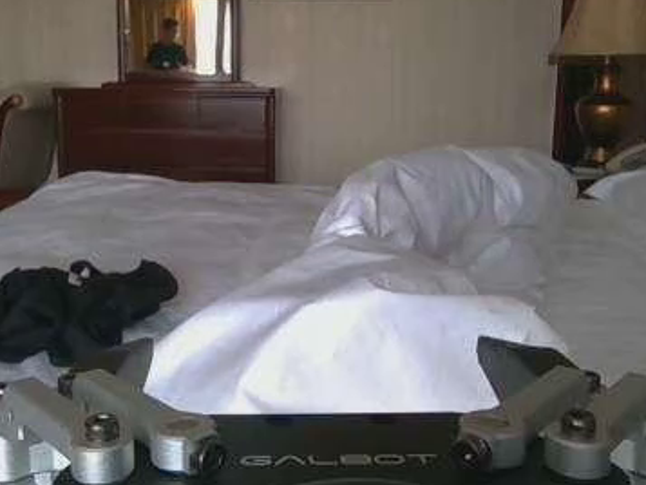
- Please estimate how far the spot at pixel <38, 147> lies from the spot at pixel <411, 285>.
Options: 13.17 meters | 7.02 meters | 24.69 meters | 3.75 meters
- 3.75 meters
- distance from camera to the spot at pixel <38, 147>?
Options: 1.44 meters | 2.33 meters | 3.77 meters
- 3.77 meters
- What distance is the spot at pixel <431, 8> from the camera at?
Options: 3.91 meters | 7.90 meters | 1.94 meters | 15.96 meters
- 3.91 meters
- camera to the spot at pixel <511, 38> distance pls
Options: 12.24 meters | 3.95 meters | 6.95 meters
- 3.95 meters
